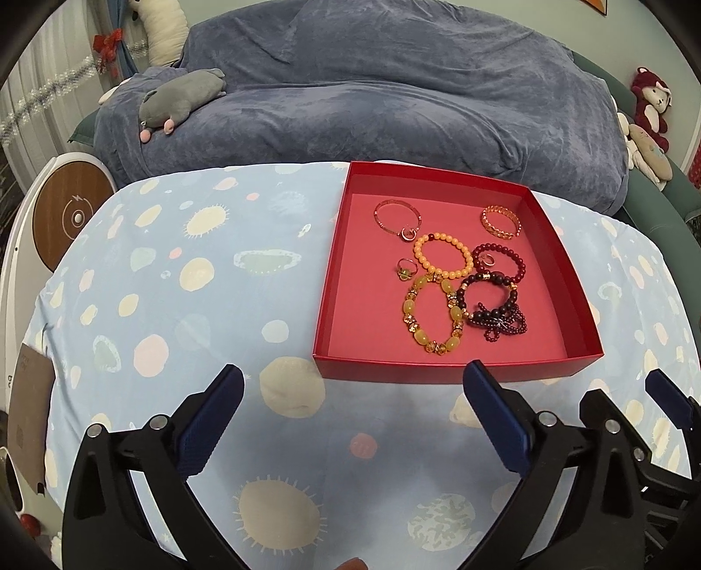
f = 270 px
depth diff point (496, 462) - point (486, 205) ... -167 mm
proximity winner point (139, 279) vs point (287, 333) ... point (287, 333)
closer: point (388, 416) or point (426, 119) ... point (388, 416)
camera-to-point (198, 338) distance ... 217 mm
